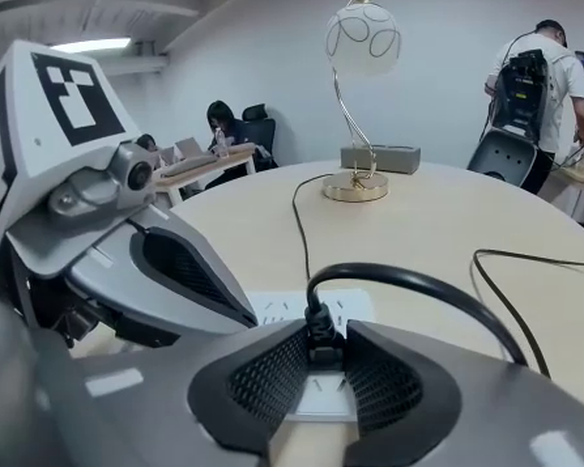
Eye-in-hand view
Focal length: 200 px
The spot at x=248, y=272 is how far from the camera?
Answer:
Approximately 23.7 centimetres
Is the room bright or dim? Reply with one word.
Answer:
Bright
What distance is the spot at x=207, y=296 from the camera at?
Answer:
Approximately 12.5 centimetres
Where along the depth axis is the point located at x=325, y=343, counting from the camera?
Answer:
Approximately 10.2 centimetres
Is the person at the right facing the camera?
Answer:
No, their back is turned.
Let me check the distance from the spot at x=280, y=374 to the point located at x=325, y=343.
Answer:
Approximately 3.2 centimetres
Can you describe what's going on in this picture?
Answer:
Robotic gripper jaws hold a black plug over a white power strip on a pale round table, with a decorative lamp and a grey box further back. Behind the table, a dark-haired person sits at a desk on the left, and someone in a white shirt with gear on their back stands on the right.
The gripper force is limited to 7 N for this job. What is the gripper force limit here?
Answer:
7 N
